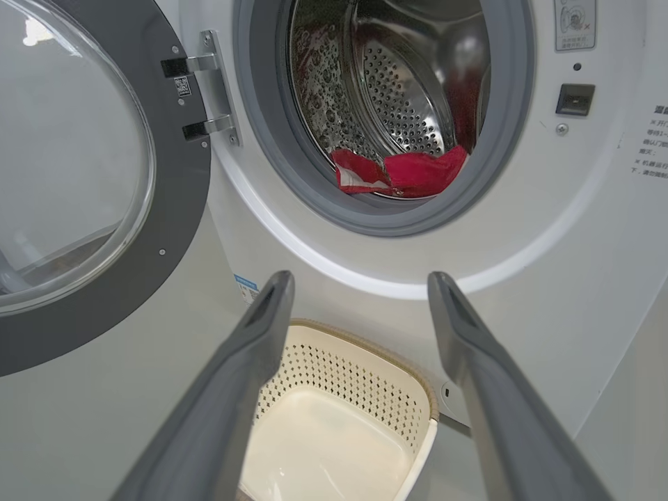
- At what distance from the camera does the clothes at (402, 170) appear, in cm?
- 42.4 cm
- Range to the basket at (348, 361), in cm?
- 47.4 cm
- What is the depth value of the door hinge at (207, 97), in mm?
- 435 mm
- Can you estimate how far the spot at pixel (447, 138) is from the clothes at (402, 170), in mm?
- 291 mm
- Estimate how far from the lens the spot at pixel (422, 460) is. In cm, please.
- 32.4 cm
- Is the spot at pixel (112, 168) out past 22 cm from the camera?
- Yes
